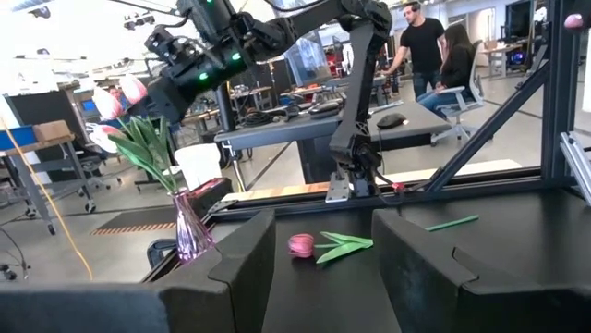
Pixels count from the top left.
Tell me the distance between the camera and the table near (x=406, y=127). (Unit: feet) A rough figure will do. Return JSON.
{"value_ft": 3}
Tell me the distance between the camera and the surface at (x=1, y=78). (Unit: feet) A rough figure will do. Return JSON.
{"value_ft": 15}
Tell me the distance between the camera and the surface at (x=307, y=128). (Unit: feet) A rough figure will do. Return JSON.
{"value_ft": 3}
Tell me the distance between the camera and the surface at (x=78, y=210). (Unit: feet) A rough figure will do. Return JSON.
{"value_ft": 13}
Tell me the distance between the camera and the surface at (x=37, y=41). (Unit: feet) A rough figure will do. Return JSON.
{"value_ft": 15}
Tell me the distance between the camera and the surface at (x=16, y=112). (Unit: feet) A rough figure will do. Return JSON.
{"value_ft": 11}
For this image, determine the depth of the surface at (x=62, y=32). (Unit: feet) A rough figure will do. Return JSON.
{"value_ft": 15}
What is the depth value of the surface at (x=25, y=65), in feet? A rough figure will do. Return JSON.
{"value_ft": 15}
